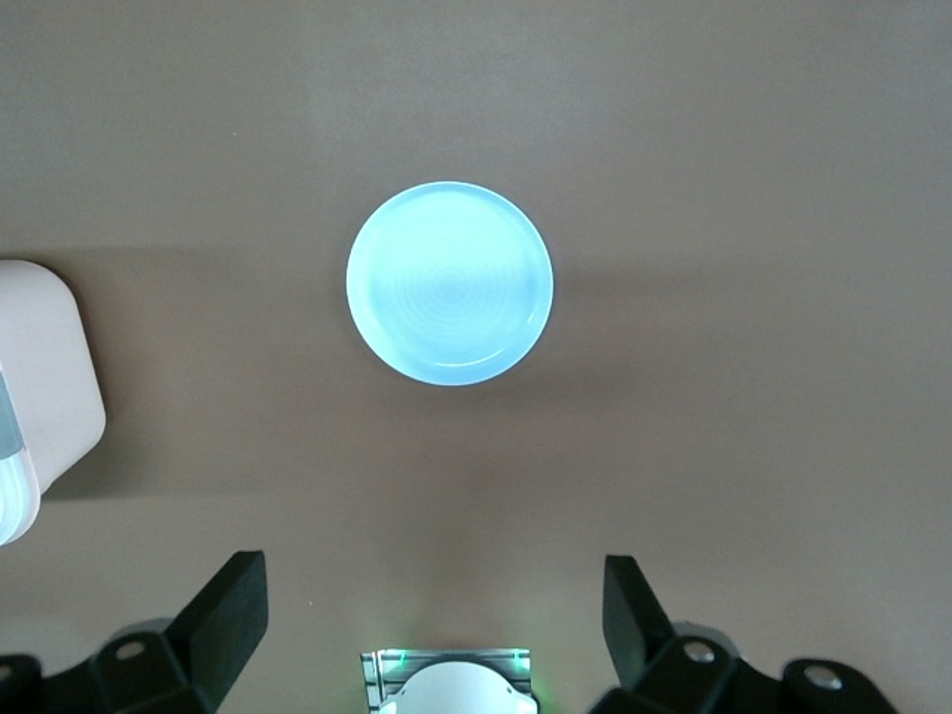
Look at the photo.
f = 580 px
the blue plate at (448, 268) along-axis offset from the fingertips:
37.0 centimetres
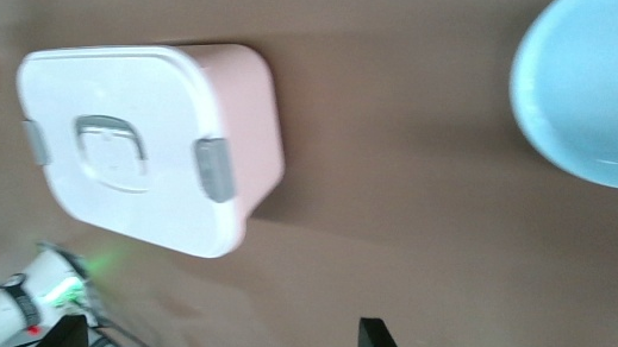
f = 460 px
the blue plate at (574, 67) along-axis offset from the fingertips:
22.4 centimetres
